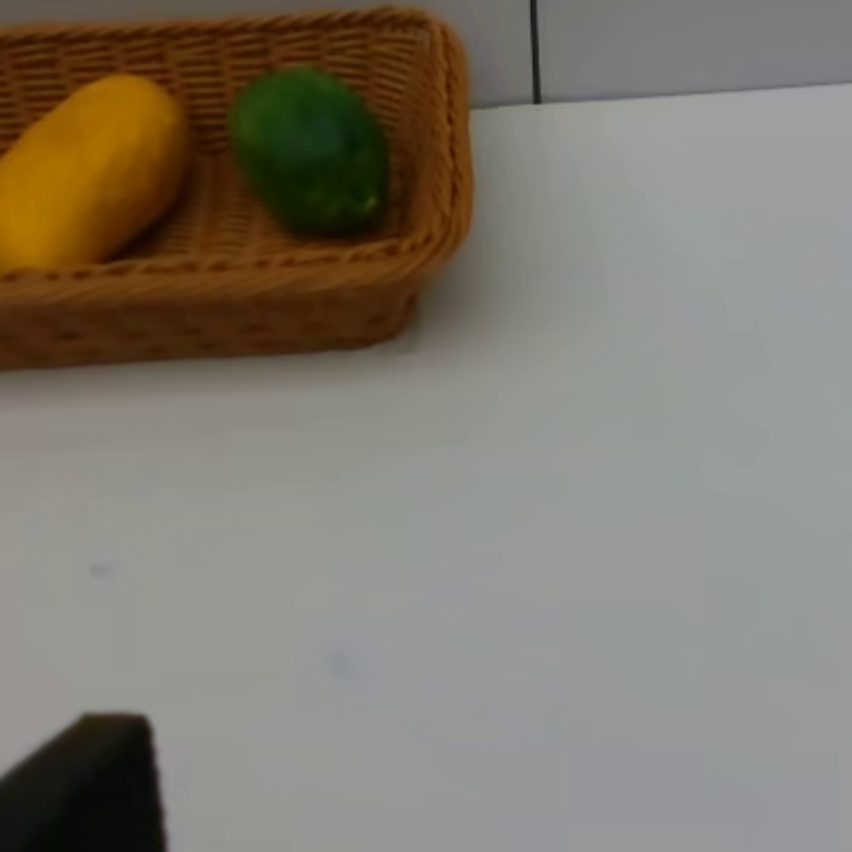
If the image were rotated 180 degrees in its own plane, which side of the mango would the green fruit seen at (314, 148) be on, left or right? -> left
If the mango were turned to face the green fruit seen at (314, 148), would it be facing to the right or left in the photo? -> right
